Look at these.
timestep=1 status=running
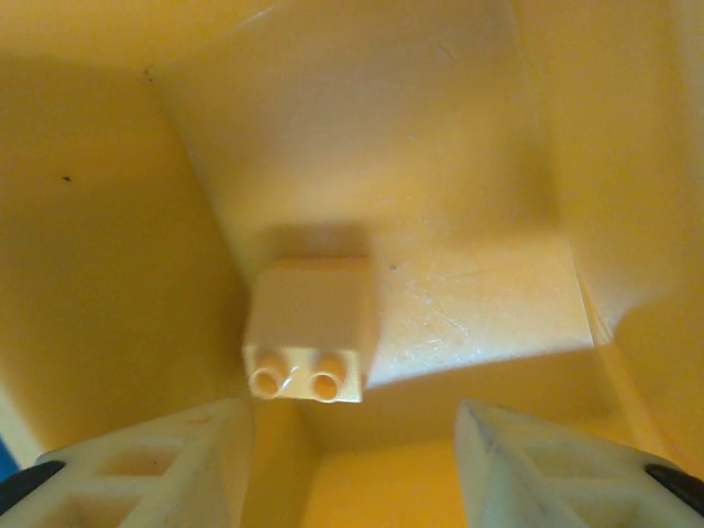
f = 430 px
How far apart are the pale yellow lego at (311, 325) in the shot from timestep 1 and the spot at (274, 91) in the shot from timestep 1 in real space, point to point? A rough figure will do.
~7 centimeters

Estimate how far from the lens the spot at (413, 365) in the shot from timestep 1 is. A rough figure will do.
~14 centimeters

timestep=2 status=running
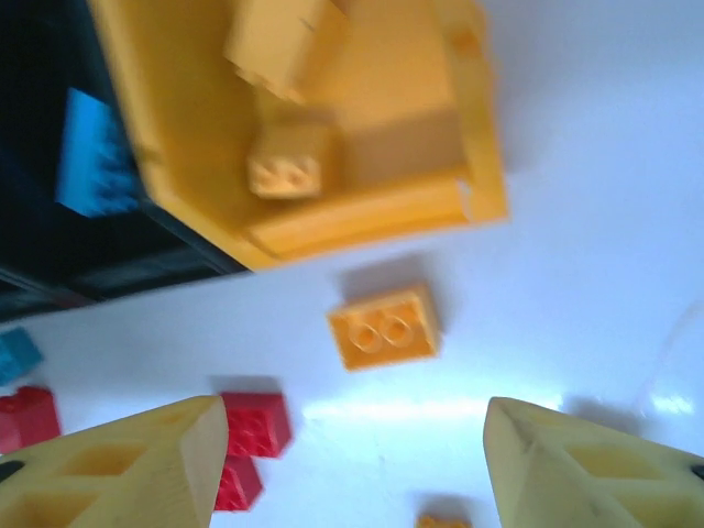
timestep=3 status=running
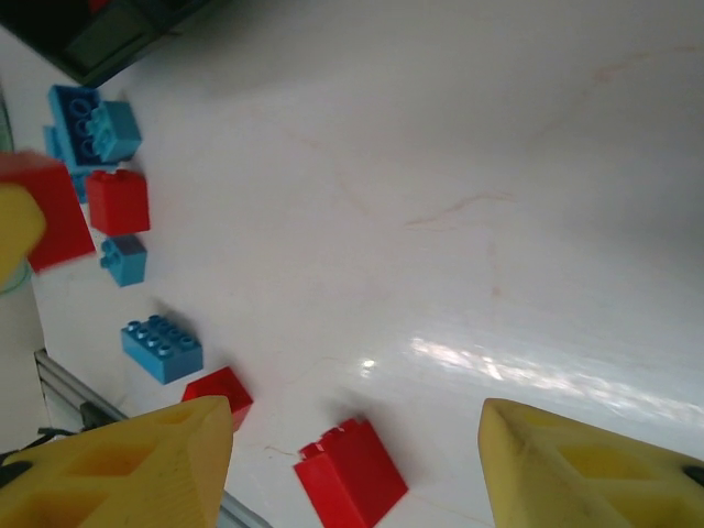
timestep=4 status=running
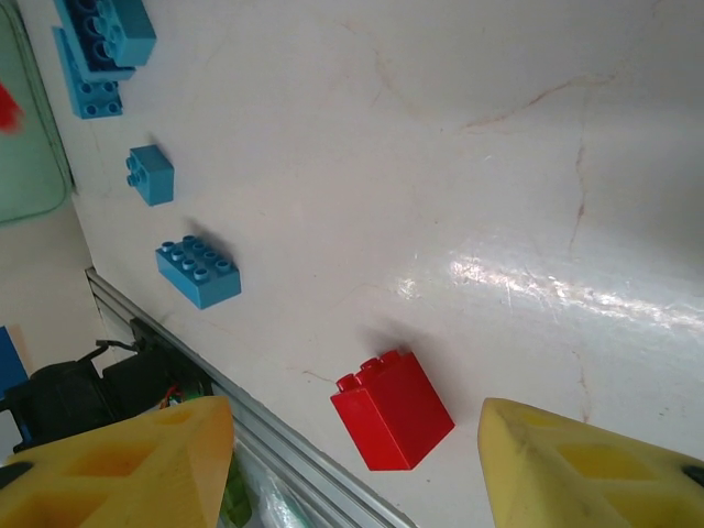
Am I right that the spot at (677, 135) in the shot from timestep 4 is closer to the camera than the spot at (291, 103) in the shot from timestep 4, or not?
yes

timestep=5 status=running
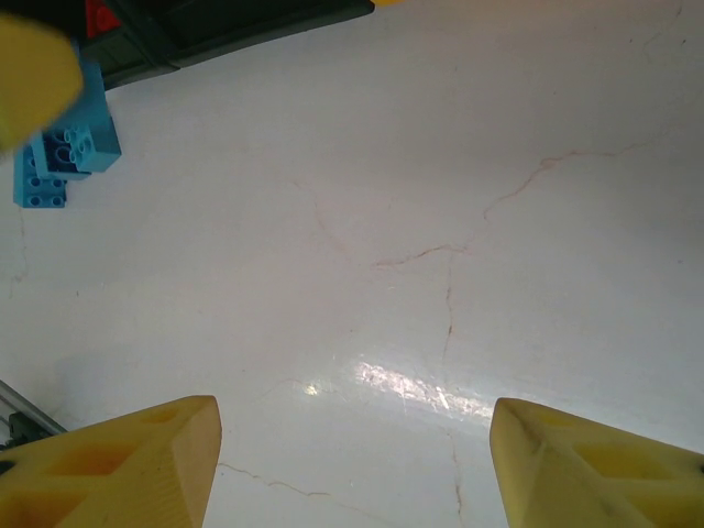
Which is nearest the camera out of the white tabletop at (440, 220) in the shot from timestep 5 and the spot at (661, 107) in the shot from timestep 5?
the spot at (661, 107) in the shot from timestep 5

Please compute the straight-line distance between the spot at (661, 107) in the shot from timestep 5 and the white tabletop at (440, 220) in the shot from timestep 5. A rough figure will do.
~8 centimeters

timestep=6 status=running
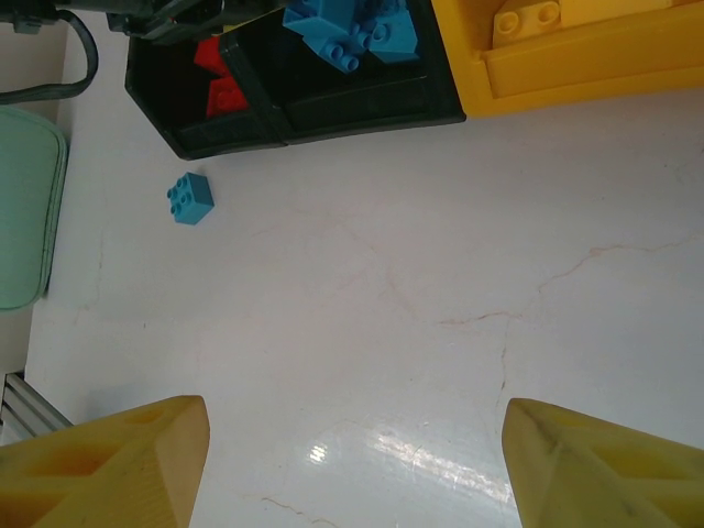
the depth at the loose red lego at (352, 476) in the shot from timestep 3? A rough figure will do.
~19 centimeters

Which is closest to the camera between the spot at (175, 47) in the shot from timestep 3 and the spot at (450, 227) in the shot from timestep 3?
the spot at (450, 227) in the shot from timestep 3

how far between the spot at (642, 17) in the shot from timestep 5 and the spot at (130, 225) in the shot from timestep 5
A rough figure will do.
~32 centimeters

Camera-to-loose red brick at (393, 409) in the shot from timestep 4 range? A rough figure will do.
~18 centimeters

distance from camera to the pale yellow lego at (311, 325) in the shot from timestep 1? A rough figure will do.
~11 centimeters

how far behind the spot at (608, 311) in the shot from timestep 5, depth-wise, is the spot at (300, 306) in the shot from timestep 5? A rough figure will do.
~8 centimeters

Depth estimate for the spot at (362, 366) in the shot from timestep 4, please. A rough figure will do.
~21 centimeters

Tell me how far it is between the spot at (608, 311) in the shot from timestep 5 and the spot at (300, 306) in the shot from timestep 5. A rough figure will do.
~14 centimeters

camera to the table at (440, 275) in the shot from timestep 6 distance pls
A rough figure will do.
~24 centimeters

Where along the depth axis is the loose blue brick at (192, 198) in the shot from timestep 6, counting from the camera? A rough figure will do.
~36 centimeters

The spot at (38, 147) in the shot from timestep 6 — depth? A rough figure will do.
~54 centimeters

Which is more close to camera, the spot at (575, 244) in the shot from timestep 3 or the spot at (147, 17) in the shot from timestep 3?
the spot at (575, 244) in the shot from timestep 3

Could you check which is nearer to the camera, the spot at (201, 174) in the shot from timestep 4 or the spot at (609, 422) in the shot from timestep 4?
the spot at (609, 422) in the shot from timestep 4

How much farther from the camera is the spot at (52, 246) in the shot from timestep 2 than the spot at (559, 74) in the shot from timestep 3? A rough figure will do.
10 centimeters

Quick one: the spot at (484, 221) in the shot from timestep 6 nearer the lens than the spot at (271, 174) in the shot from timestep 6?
yes

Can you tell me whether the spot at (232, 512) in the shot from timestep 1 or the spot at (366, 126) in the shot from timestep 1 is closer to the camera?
the spot at (232, 512) in the shot from timestep 1

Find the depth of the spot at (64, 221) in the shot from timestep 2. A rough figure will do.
~24 centimeters

